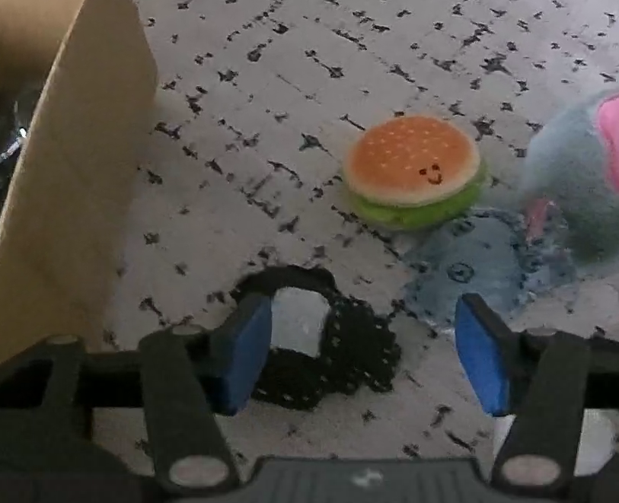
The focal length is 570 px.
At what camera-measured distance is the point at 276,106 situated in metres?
0.27

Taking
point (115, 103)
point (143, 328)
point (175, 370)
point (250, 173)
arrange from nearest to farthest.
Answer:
point (175, 370)
point (115, 103)
point (143, 328)
point (250, 173)

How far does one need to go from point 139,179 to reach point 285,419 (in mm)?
126

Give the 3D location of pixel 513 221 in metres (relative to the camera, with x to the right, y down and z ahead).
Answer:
(0.081, -0.011, 0.217)

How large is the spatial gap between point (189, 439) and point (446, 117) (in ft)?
0.78

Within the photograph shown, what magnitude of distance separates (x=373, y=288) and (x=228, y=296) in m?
0.06

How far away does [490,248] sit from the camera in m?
0.21

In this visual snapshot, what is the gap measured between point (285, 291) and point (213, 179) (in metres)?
0.07

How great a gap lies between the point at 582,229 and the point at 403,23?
0.17 metres

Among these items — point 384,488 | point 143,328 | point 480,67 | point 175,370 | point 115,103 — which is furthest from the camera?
point 480,67

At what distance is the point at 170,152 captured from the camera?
25.7 centimetres

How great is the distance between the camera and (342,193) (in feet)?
0.82

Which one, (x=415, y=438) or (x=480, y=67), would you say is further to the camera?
(x=480, y=67)

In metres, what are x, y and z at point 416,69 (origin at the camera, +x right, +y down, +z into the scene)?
(0.055, -0.095, 0.284)

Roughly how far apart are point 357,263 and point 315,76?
0.347 ft

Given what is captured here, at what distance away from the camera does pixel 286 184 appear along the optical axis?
0.826 feet

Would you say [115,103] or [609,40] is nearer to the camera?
[115,103]

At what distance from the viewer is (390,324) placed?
220 mm

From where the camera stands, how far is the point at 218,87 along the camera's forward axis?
0.902ft

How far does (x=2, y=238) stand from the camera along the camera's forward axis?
5.10 inches

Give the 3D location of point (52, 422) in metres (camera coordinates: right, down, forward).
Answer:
(-0.036, 0.025, 0.071)

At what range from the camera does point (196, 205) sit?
0.25m

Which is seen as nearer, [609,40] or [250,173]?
[250,173]
